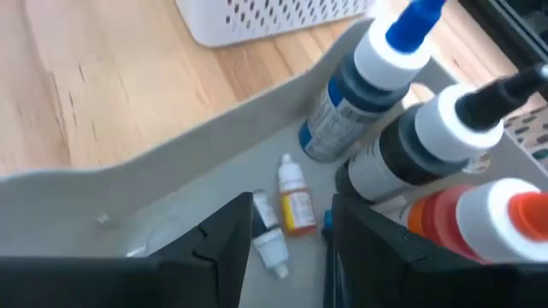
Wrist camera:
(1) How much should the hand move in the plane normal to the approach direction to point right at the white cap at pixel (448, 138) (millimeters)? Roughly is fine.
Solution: right by 57, up by 25
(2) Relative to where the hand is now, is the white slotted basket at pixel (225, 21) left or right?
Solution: left
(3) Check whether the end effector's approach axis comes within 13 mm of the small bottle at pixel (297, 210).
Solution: no
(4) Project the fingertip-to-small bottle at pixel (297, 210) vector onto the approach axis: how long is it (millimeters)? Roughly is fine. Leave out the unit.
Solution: 42
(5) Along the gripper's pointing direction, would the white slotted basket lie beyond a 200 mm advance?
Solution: no
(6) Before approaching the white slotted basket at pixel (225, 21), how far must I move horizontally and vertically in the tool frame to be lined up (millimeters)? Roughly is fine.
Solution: left by 42, up by 75
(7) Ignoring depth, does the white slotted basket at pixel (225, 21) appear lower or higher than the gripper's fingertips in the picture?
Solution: higher
